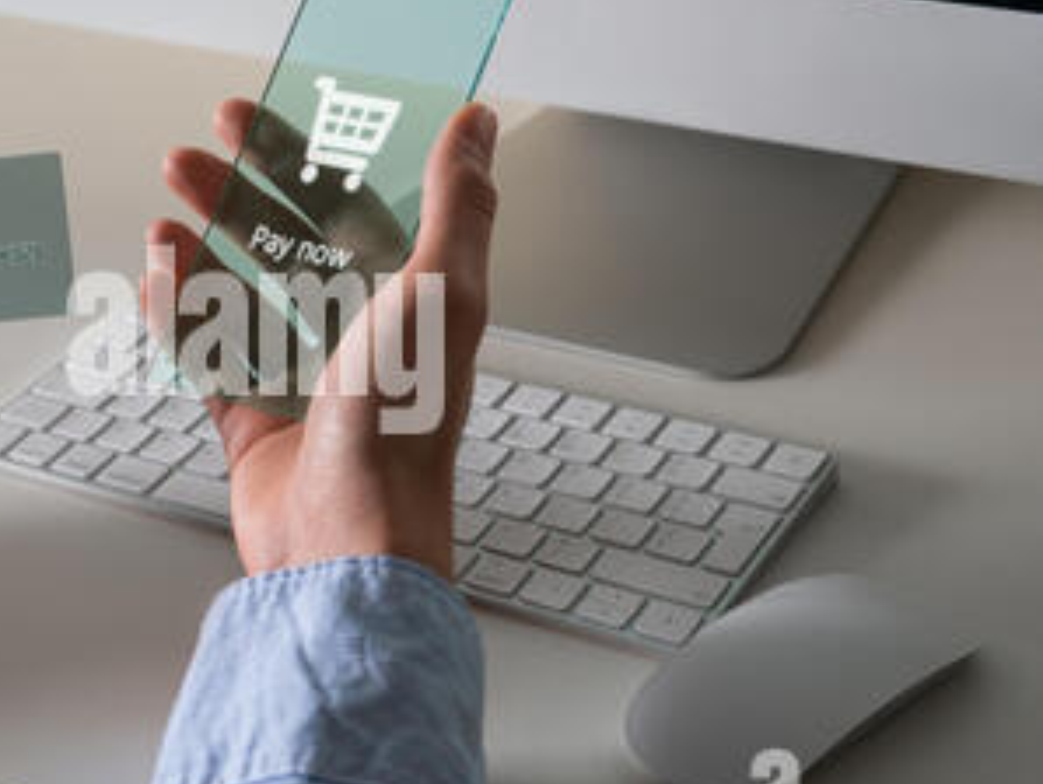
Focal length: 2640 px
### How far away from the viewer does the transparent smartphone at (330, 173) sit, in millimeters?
Approx. 845 mm.

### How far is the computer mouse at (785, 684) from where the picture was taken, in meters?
Approx. 0.735 m.

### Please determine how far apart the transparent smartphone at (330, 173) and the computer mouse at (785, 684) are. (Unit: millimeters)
Approx. 224 mm.

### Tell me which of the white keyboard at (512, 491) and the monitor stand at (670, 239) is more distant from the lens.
The monitor stand.

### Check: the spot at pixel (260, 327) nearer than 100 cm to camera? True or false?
True.

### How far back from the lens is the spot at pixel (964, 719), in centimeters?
Approx. 75.3 cm.

